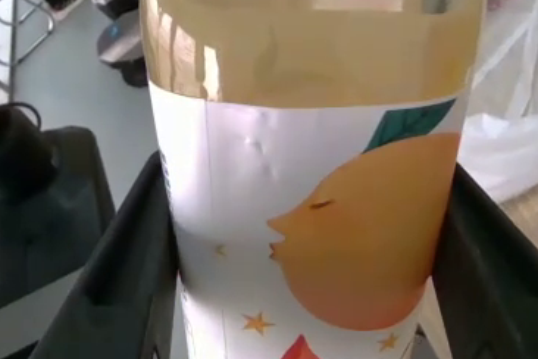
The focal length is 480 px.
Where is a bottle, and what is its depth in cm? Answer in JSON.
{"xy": [316, 171], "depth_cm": 7.6}
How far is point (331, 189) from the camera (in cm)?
7.7
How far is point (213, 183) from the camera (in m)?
0.08
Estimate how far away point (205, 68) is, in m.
0.07
